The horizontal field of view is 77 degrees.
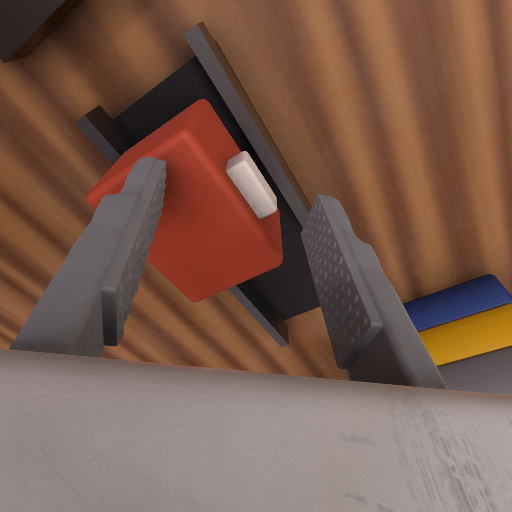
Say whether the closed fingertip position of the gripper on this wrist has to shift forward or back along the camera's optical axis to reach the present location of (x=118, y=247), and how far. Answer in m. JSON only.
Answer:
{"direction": "back", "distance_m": 0.062}

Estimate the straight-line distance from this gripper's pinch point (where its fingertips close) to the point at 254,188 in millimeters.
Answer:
8

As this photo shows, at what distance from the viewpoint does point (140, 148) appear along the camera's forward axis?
0.152m

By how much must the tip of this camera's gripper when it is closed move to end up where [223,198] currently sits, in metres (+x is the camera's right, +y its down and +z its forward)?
(-0.007, 0.003, -0.003)

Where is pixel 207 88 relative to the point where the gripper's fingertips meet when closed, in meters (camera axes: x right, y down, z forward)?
(-0.021, -0.069, 0.045)

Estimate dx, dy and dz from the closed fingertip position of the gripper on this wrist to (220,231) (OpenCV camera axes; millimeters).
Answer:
(-9, 17, 8)

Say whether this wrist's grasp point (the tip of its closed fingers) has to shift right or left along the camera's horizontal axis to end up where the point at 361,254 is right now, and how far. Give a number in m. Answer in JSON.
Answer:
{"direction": "right", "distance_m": 0.042}

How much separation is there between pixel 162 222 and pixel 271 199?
0.052 metres

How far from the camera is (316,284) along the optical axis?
0.402 ft

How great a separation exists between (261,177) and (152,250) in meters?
0.064

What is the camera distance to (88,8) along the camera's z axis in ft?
0.559

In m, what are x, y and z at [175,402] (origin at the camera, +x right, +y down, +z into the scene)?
(-0.011, 0.019, 0.043)

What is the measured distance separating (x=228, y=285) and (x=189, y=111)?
87 millimetres

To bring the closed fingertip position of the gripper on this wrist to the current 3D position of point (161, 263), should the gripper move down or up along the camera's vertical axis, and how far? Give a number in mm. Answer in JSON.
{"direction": "down", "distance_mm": 32}

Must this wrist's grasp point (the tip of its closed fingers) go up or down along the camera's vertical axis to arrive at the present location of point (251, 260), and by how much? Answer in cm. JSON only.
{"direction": "down", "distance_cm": 3.1}

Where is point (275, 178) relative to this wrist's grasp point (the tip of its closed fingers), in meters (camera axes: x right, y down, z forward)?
(0.019, -0.019, 0.055)

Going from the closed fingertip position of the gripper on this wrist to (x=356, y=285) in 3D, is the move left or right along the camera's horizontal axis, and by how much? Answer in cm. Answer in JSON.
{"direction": "right", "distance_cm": 3.7}

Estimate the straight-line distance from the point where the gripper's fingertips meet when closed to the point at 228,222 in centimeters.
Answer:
1.5

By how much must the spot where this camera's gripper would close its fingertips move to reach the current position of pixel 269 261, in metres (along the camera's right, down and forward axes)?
(0.014, 0.031, 0.018)

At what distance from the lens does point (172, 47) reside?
0.181m
